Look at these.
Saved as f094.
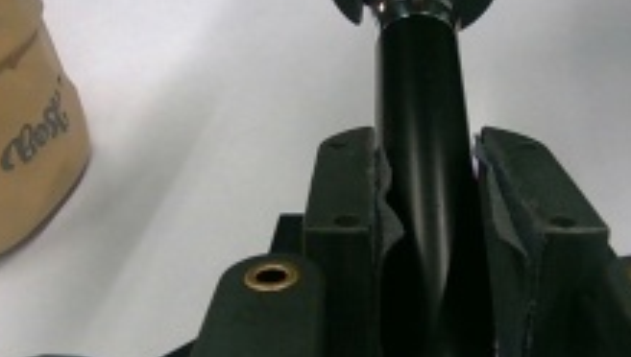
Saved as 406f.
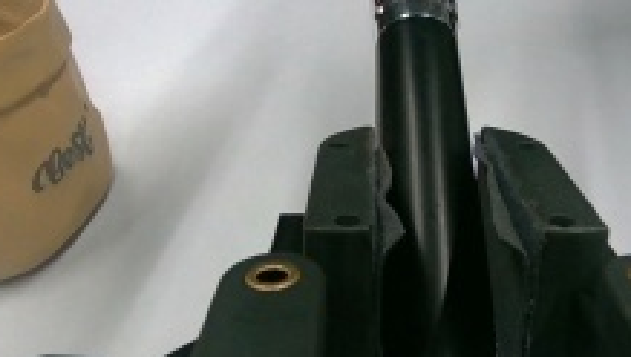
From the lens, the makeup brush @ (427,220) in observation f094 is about ten centimetres away.
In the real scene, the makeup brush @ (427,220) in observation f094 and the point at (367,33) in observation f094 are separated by twenty-three centimetres, point to point.
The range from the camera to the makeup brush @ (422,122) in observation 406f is eleven centimetres.
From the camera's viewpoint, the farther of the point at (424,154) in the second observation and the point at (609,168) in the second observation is the point at (609,168) in the second observation.
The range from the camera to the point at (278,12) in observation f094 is thirty-four centimetres.
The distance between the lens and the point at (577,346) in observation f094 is eight centimetres.
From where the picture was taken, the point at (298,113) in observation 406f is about thirty centimetres away.
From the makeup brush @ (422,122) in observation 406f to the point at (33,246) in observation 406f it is sixteen centimetres.
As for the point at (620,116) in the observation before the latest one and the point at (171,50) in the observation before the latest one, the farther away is the point at (171,50) in the observation before the latest one.
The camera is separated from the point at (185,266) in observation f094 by twenty-one centimetres.
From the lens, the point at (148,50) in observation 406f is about thirty-six centimetres away.
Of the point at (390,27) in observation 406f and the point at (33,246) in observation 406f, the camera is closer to the point at (390,27) in observation 406f.
